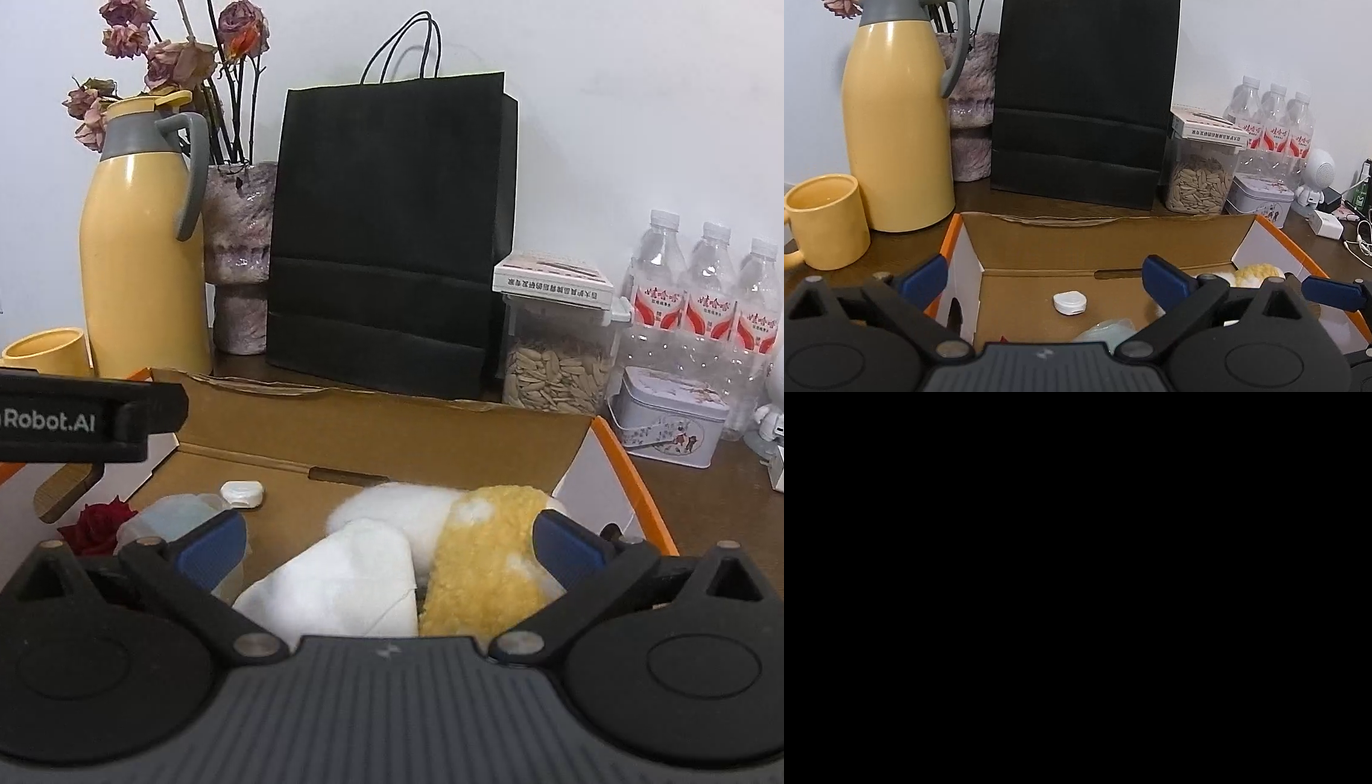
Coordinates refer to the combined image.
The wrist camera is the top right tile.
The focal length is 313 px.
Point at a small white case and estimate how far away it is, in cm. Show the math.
Location: (1069, 303)
Edge pixels: (1053, 306), (1087, 300)
Size in the image = √((1087 - 1053)² + (306 - 300)²) = 35 px
Actual size ≈ 2.9 cm
Depth = focal length × actual size / size in the image = 313 × 2.9 / 35 = 25.9 cm
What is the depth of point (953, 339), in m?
0.063
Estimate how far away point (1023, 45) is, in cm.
40.9
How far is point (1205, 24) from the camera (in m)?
0.432
